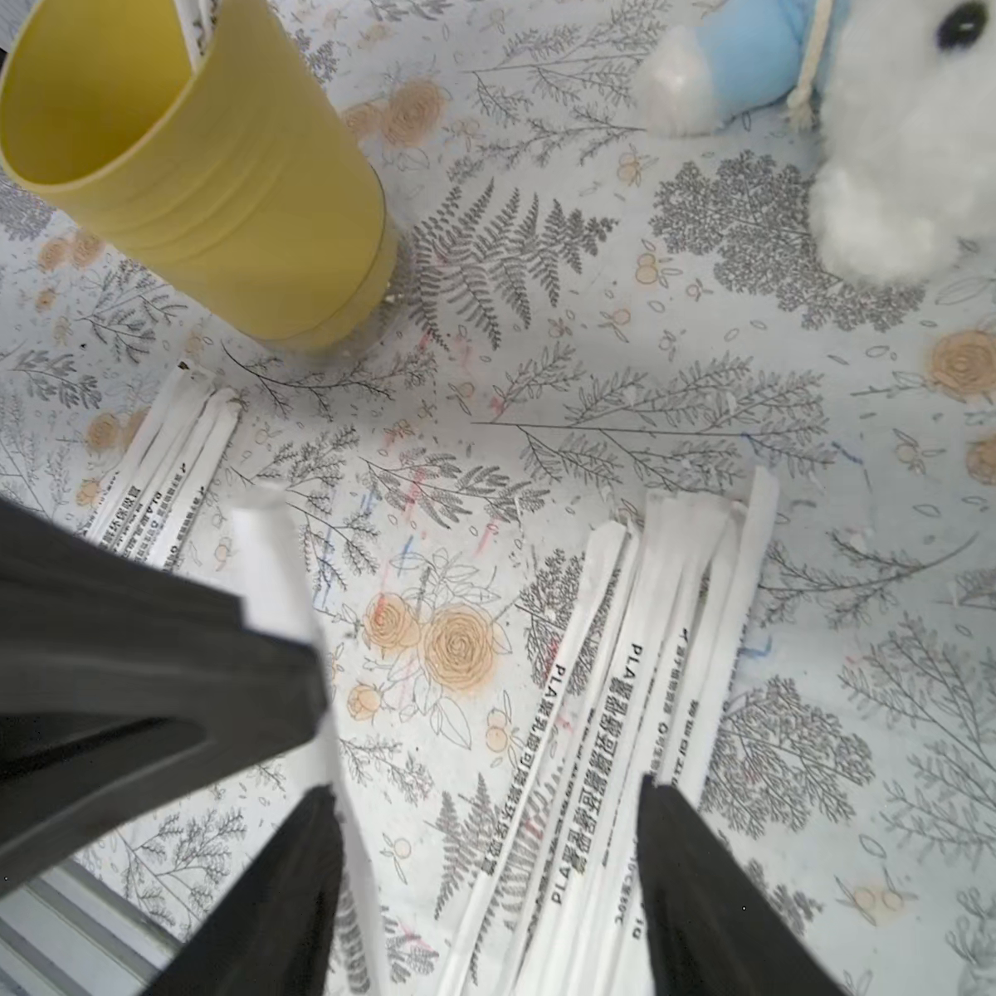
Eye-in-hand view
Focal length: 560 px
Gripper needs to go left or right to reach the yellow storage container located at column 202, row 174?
left
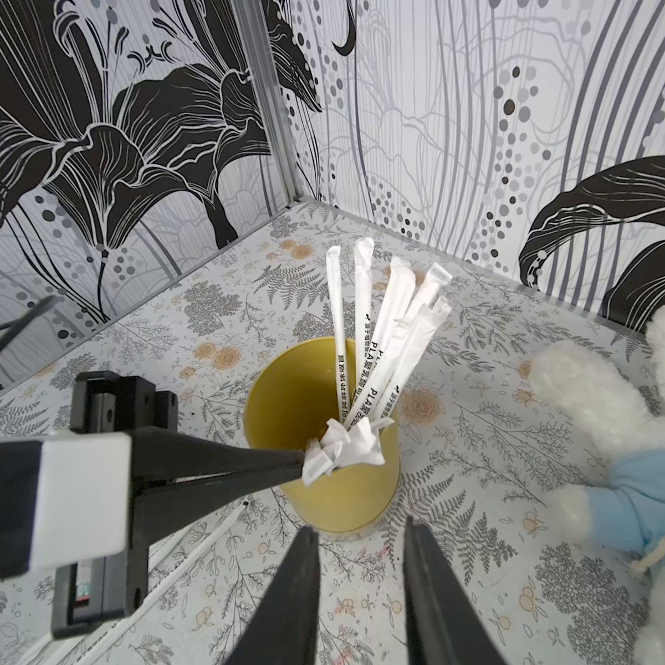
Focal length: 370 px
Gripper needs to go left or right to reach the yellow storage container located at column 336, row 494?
left
